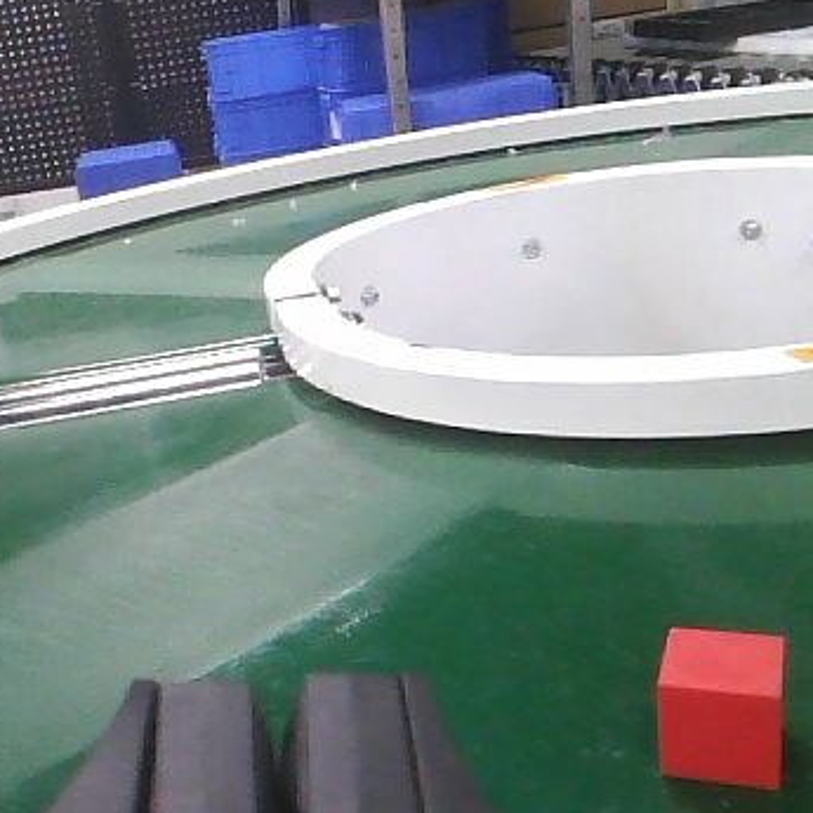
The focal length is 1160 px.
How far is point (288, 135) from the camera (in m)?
3.517
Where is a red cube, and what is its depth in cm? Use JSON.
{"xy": [719, 677], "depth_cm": 35.9}
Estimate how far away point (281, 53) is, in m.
3.431
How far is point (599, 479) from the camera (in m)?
0.587
